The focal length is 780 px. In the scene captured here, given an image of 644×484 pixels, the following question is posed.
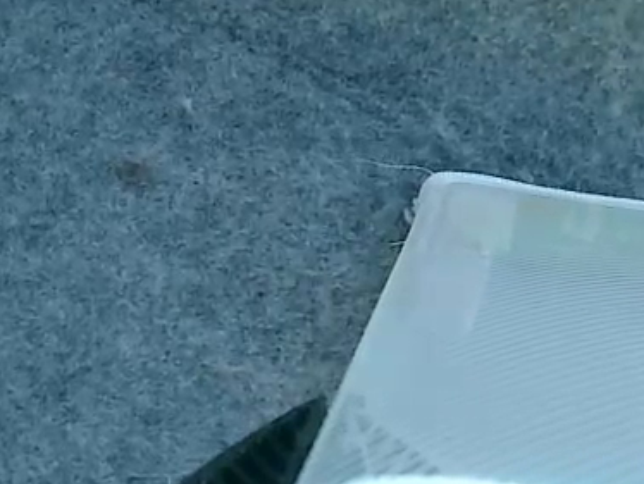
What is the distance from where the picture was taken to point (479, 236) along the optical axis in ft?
0.766

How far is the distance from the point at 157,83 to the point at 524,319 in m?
0.132

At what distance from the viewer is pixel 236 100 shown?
9.62 inches

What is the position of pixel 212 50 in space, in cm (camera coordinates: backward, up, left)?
(-24.5, 5.8, 3.3)

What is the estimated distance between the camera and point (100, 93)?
9.73 inches

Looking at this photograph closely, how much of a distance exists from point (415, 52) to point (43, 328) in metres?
0.143

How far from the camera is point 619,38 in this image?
238 millimetres

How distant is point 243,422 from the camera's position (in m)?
0.241

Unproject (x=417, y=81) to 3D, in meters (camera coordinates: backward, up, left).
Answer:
(-0.241, 0.049, -0.029)

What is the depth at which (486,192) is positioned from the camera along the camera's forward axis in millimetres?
236

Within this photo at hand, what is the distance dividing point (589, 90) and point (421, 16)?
5.6 centimetres

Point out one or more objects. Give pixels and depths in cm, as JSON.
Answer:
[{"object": "pouch", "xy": [632, 362], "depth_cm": 21.0}]

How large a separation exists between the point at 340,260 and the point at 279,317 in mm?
26

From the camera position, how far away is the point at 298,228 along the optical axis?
0.242m

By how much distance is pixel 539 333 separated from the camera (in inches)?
8.69
